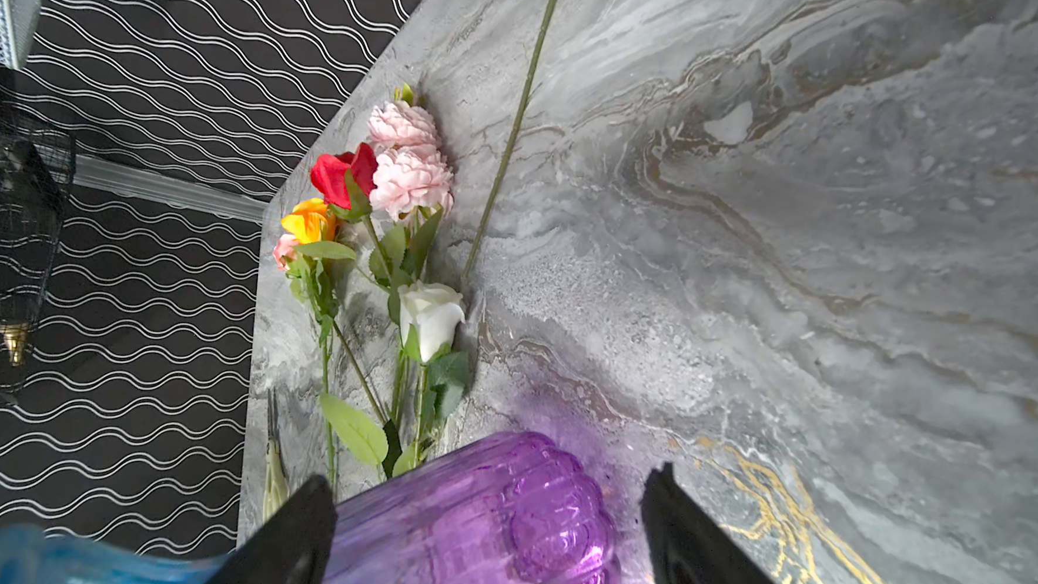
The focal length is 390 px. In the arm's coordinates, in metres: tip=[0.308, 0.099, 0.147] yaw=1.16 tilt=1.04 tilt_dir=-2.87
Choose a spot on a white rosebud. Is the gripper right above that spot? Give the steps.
White rosebud: at (431, 302)
Where the gripper would land: (694, 441)
Offset right in the image ≈ -0.158 m
Offset up in the image ≈ 0.080 m
Image right, in the arm's axes = (cos(yaw), sin(yaw)) = (cos(1.16), sin(1.16)) = (0.399, 0.917)
Image up, in the arm's axes = (-sin(yaw), cos(yaw)) = (-0.917, 0.399)
Move = offset right · image right + offset up · image up = -0.158 · (0.399, 0.917) + 0.080 · (-0.917, 0.399) = (-0.136, -0.113) m
Goal = tip + move = (0.308, 0.099) + (-0.136, -0.113) = (0.172, -0.014) m
Length of the move = √((-0.136)² + (-0.113)²) = 0.177 m
Lined up (within 0.02 m)? 0.177 ≥ 0.02, so no
